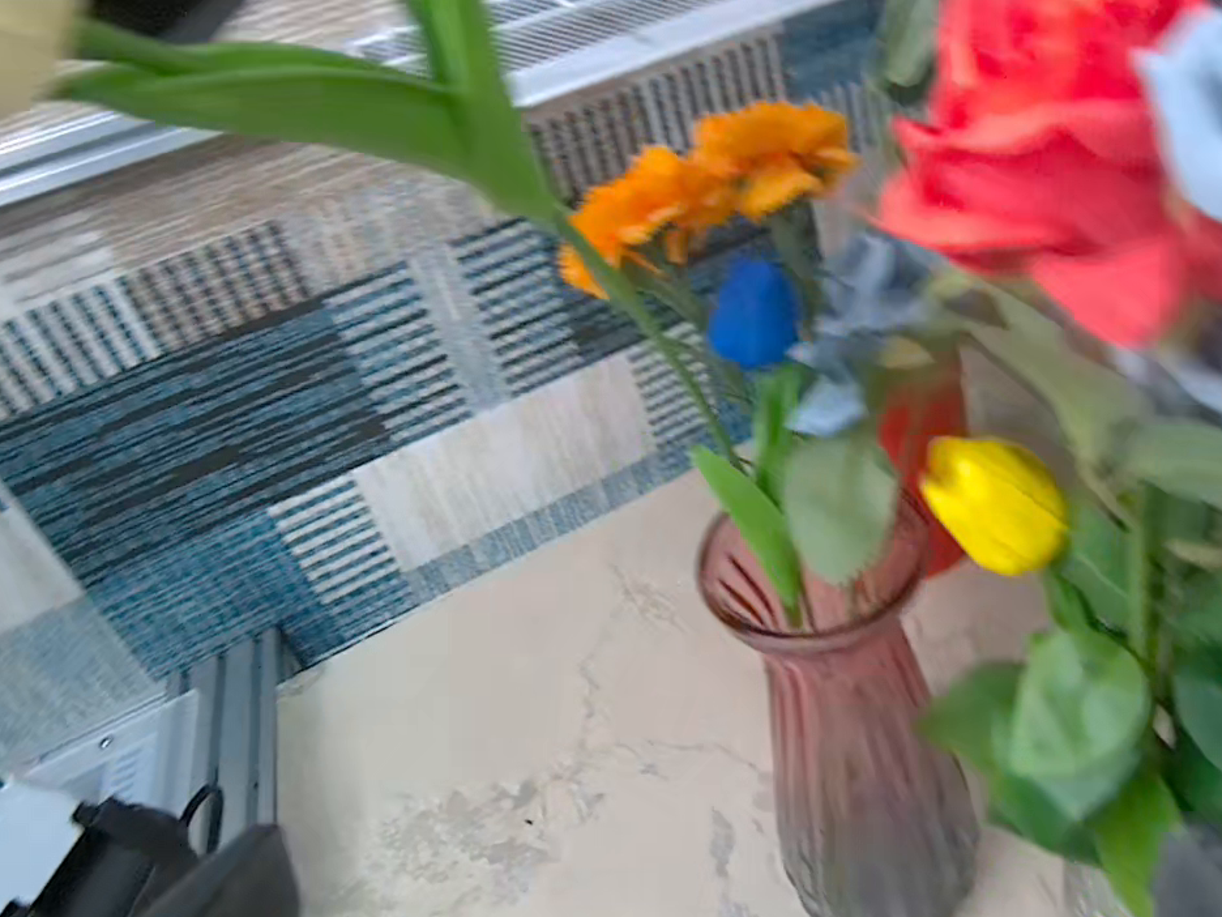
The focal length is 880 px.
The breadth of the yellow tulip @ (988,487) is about 3.3 cm.
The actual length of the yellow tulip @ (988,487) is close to 4.9 cm.
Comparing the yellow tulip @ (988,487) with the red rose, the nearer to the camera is the red rose.
